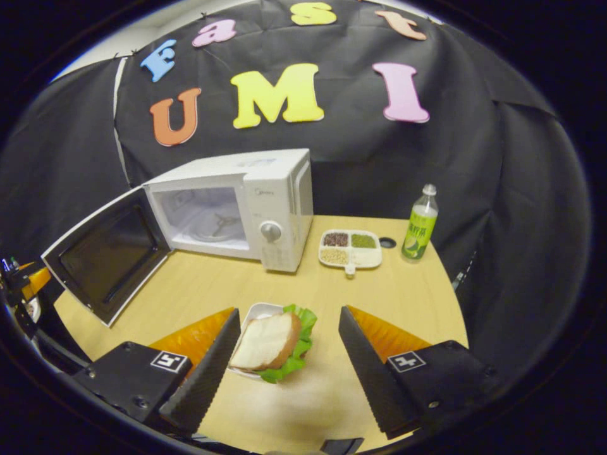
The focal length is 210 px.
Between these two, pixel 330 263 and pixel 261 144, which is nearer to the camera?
pixel 330 263

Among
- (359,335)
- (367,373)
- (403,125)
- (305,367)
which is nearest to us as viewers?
(367,373)

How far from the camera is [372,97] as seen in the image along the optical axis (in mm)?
539

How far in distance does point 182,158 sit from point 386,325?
3.332ft

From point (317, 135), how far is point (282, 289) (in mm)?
588

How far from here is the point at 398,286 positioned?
393 mm

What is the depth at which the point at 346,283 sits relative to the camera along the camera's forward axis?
1.374ft

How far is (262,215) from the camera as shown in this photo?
14.38 inches

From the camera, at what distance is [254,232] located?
15.25 inches

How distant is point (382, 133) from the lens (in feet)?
1.969

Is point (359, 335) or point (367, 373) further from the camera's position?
point (359, 335)

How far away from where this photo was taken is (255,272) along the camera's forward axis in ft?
1.501

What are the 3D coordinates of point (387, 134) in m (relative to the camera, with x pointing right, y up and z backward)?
(0.302, 0.365, -0.598)

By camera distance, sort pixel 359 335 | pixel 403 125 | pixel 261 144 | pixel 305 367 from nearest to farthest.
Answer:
1. pixel 359 335
2. pixel 305 367
3. pixel 403 125
4. pixel 261 144

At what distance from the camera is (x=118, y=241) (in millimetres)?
340

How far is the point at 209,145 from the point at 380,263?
819 millimetres

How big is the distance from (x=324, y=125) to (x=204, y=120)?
49.5 centimetres

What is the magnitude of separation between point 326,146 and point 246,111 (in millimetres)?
353

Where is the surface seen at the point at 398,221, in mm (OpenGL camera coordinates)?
(321, 24, -636)

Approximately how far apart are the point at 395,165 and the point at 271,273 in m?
0.588

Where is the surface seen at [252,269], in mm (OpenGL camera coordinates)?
(-121, -115, -467)

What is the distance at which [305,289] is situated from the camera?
409mm

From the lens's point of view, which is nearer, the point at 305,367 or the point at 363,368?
the point at 363,368
